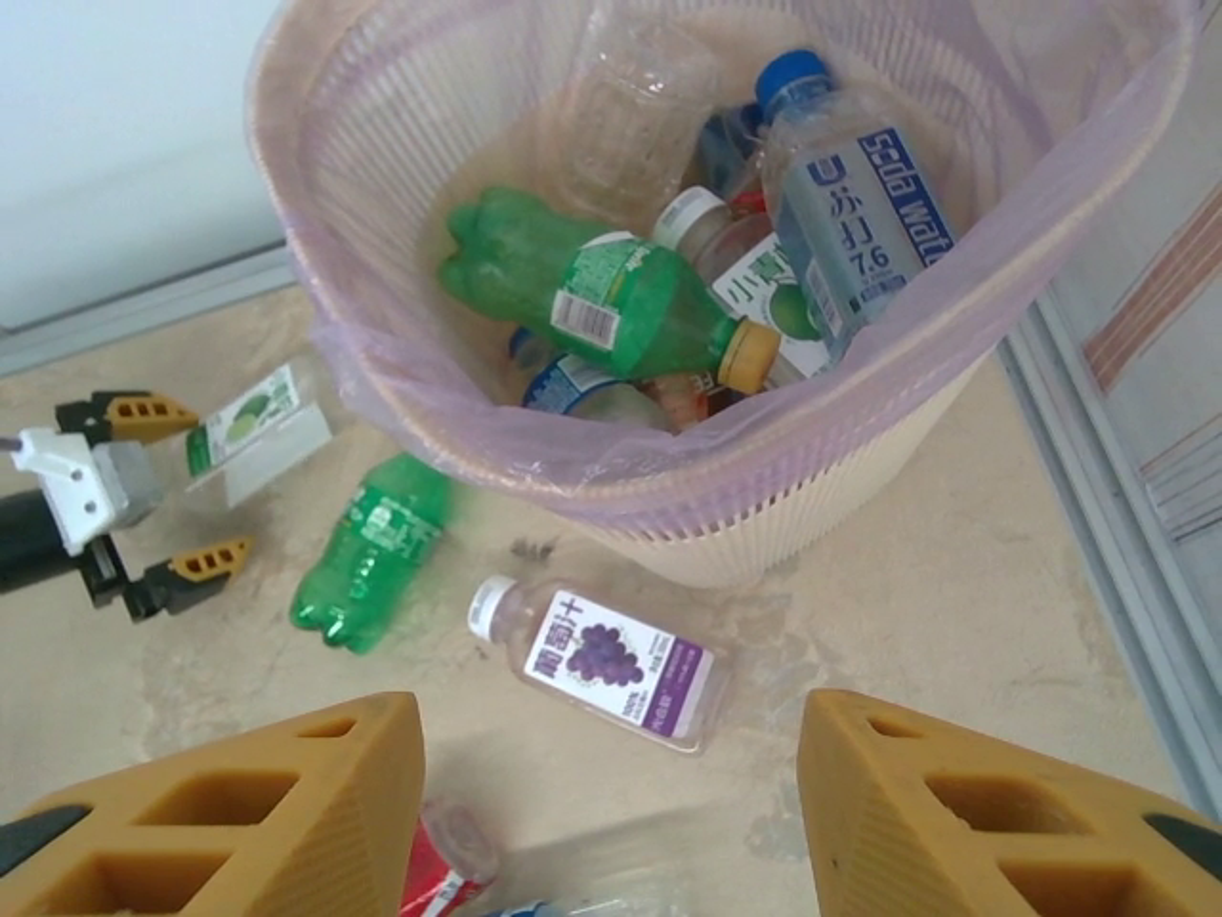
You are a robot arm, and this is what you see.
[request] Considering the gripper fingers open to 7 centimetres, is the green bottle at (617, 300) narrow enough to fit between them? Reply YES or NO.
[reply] YES
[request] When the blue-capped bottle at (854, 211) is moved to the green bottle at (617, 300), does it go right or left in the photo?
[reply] left
